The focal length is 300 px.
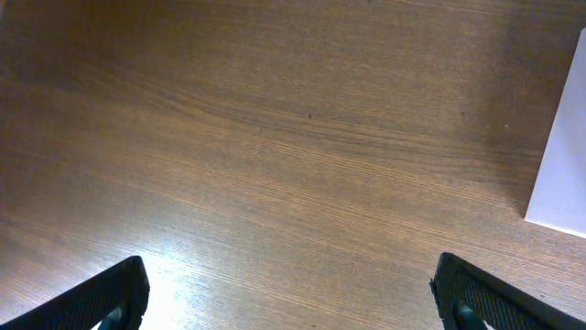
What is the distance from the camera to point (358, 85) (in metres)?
0.323

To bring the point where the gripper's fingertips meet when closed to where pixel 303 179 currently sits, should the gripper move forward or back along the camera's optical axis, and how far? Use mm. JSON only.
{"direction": "forward", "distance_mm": 234}

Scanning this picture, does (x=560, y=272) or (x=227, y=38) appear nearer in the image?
(x=560, y=272)

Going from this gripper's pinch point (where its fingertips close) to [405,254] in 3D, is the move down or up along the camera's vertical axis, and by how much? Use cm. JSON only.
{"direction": "down", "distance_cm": 5.7}

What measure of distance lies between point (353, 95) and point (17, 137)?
0.472 metres

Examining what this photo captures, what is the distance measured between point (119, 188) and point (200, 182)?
0.116 m

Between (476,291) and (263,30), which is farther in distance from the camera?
(263,30)

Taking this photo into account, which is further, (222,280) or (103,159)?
(103,159)

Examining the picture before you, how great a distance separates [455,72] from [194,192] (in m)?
0.317

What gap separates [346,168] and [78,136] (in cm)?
36.0

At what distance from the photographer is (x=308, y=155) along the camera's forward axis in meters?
0.330

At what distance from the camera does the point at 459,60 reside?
0.303m

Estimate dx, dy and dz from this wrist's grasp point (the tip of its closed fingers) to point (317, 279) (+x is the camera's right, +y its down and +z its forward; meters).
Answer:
(0.026, 0.088, 0.224)

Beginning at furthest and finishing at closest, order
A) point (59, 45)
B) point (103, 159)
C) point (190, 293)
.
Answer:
point (59, 45), point (103, 159), point (190, 293)

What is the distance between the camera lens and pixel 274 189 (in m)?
0.336

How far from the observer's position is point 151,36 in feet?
1.262

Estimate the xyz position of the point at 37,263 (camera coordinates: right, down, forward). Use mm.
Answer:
(-350, 133, 401)

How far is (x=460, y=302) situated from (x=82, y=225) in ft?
1.472

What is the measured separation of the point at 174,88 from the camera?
14.64 inches

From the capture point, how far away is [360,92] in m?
0.322

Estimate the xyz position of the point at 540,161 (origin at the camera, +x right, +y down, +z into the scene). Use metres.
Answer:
(0.237, -0.004, 0.282)

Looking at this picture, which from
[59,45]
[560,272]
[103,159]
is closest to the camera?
[560,272]

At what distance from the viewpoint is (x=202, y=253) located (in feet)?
1.147

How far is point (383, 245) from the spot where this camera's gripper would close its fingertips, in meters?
0.237

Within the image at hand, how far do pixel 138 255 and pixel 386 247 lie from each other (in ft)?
0.975

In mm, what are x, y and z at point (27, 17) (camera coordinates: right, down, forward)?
(-390, -216, 432)

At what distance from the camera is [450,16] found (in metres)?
0.307
